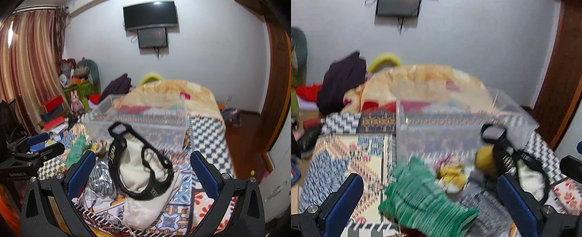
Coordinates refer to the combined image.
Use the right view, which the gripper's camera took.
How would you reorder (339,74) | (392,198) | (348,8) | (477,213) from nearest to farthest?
(477,213) → (392,198) → (339,74) → (348,8)

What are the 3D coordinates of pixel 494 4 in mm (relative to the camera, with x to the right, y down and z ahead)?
(649, -1283, 1395)

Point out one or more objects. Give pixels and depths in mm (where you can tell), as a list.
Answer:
- wooden door (565, 69)
- yellow soft toy (457, 177): 184 mm
- patterned bed cover (344, 169): 214 mm
- clear plastic bin (457, 127)

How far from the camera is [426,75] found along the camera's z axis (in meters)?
0.872

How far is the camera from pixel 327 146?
24.5 cm

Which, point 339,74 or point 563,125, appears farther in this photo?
point 563,125

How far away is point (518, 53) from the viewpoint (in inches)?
70.56

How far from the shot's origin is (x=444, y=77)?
89.9 centimetres

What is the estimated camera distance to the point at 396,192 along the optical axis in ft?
0.519

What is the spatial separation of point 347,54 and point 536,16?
7.718 feet

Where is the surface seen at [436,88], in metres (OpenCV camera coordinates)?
(0.001, -0.065, 0.354)

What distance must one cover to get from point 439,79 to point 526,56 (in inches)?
65.71

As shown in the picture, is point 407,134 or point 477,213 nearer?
point 477,213

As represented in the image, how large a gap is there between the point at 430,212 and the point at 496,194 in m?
0.101

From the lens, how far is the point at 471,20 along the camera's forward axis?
1467mm

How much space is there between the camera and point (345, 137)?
0.275 meters

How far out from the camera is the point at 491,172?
0.209 meters

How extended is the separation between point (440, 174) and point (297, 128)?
82.8 cm
